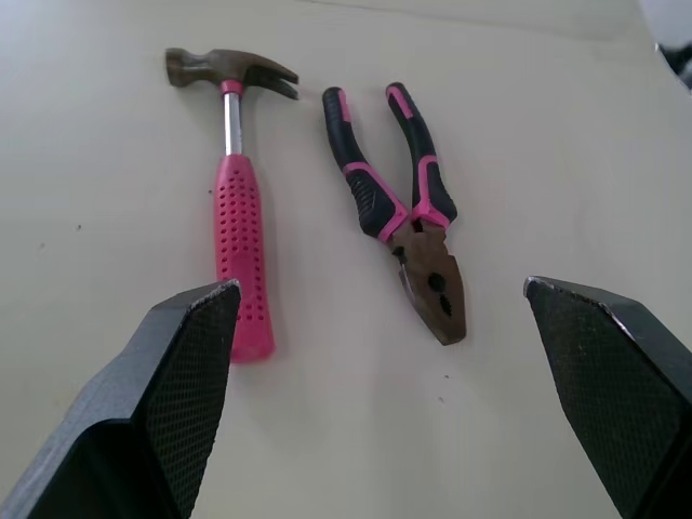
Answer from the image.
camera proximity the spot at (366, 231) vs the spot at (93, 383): The spot at (93, 383)
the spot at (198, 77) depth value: 23.6 cm
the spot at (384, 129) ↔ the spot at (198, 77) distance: 10.8 cm
